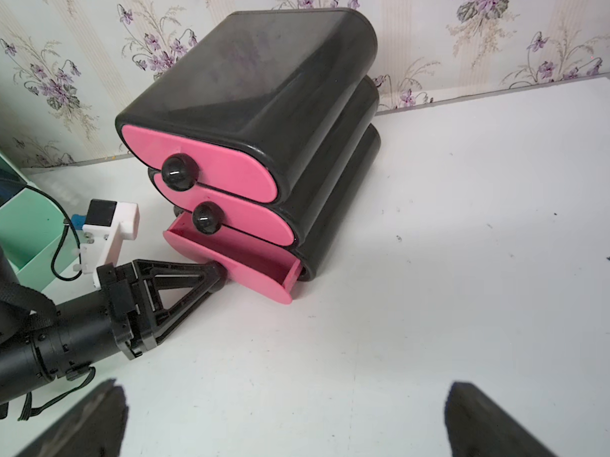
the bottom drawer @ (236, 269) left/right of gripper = left
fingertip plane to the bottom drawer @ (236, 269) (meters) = 0.236
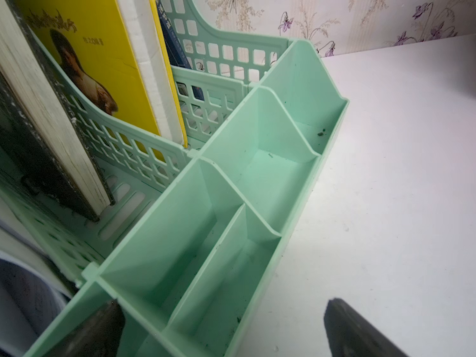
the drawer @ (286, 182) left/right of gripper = right
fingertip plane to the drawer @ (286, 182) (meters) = 0.112
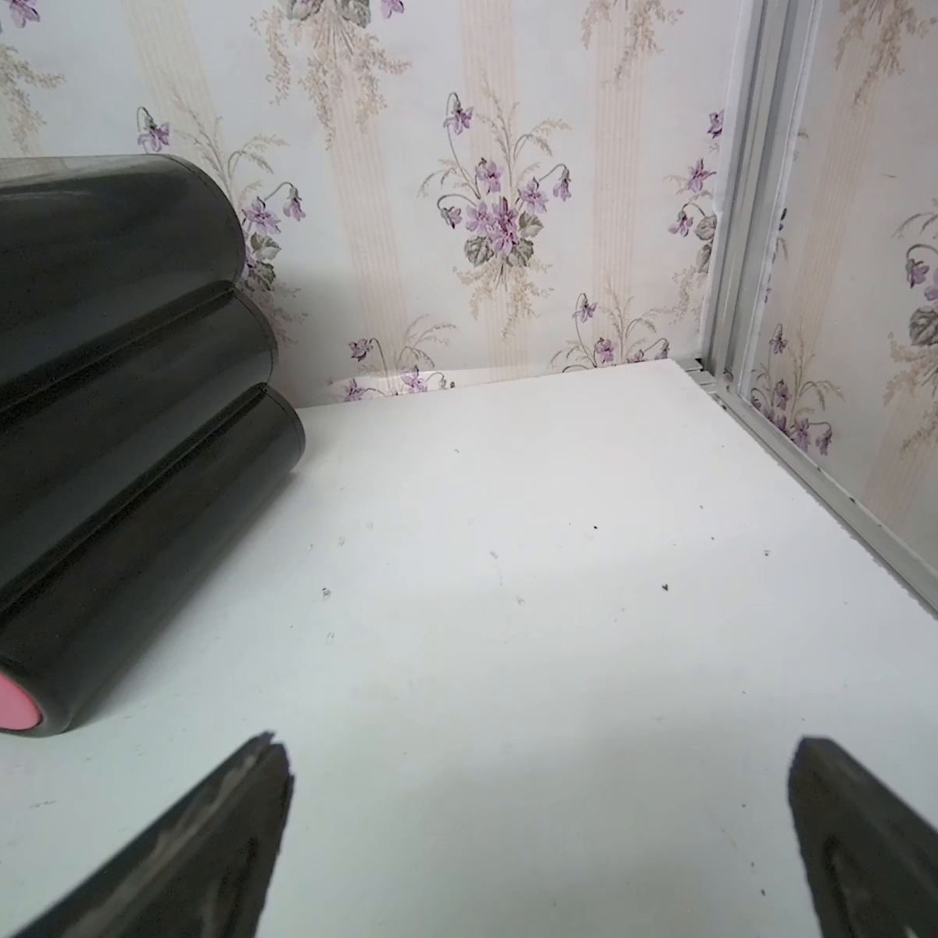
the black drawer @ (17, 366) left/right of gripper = left
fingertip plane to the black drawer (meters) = 0.119
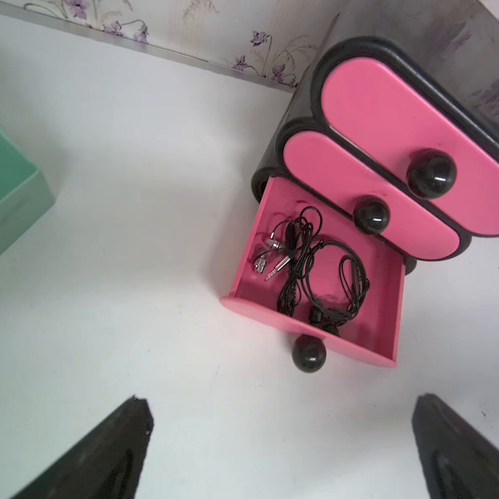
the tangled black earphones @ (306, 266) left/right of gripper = right
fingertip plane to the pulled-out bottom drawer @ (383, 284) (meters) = 0.212
